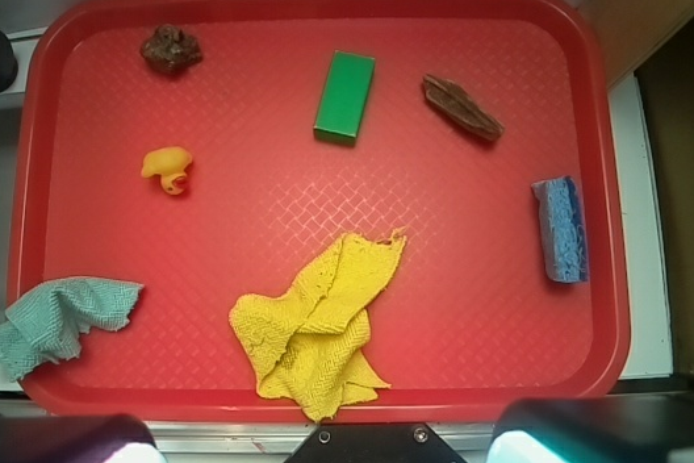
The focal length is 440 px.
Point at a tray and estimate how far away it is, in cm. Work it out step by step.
Pixel: (55, 121)
Edges: (14, 206), (618, 201)
Size in the image = sqrt((618 - 14)^2 + (206 - 201)^2) = 604 px
Physical size: about 41.1 cm
Distance = focal length * physical size / size in the image = 440 * 41.1 / 604 = 29.9 cm
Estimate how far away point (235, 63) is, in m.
0.31
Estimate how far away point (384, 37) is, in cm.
30.9
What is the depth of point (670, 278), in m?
0.29
